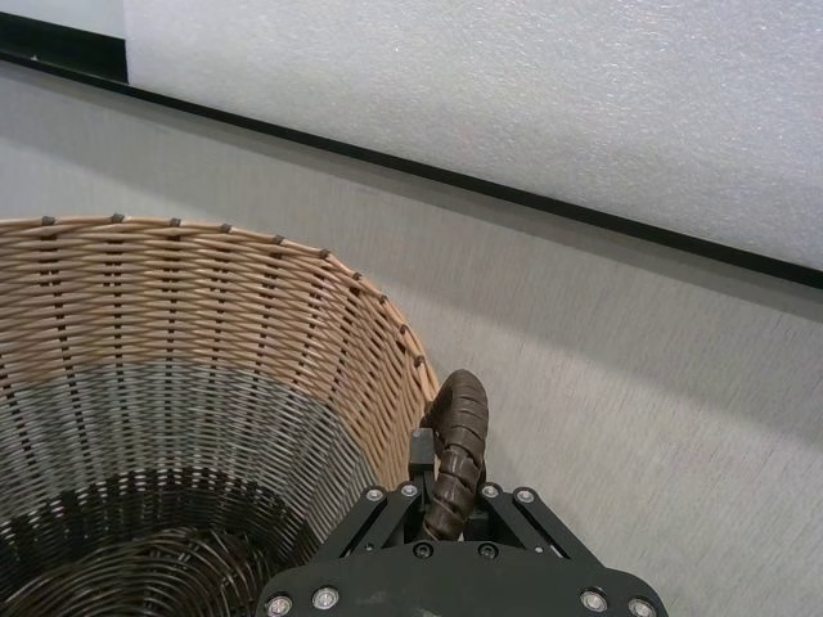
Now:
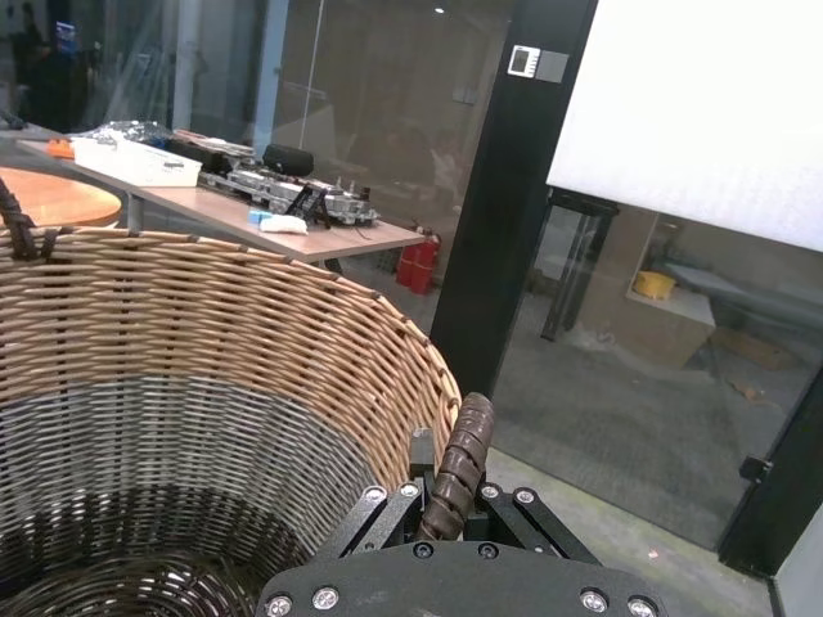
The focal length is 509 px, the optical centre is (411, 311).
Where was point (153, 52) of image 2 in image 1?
out of view
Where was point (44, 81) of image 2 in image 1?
out of view
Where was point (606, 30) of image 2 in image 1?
out of view
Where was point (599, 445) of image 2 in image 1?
hidden
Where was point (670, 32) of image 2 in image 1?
out of view
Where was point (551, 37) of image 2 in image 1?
out of view
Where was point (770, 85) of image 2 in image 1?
out of view
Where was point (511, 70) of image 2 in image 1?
out of view
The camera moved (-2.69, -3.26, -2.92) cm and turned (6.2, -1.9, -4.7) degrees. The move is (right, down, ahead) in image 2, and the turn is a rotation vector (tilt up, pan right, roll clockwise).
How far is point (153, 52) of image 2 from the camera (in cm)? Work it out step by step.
In image 1: out of view, so can't triangulate
Estimated depth ≈ 252.6 cm
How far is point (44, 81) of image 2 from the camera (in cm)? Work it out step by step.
In image 1: out of view, so can't triangulate
Estimated depth ≈ 296.5 cm
